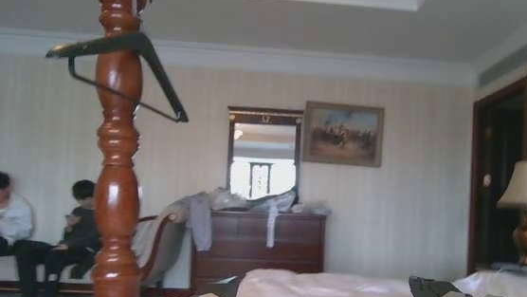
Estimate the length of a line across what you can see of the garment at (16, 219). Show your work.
Real size ≈ 43.0 cm
Opposite edges: (16, 194), (16, 240)
Size in pixels = 240 − 194 = 46 px
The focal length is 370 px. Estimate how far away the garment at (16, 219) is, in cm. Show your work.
Depth = focal length × real size ÷ size in pixels = 370 × 43.0 ÷ 46 = 345.9 cm
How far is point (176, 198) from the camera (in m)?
3.694
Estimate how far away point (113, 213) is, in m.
0.677
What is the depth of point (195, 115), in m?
3.720
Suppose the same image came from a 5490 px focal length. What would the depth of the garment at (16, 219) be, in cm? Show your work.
Depth = focal length × real size ÷ size in pixels = 5490 × 43.0 ÷ 46 = 5132.0 cm
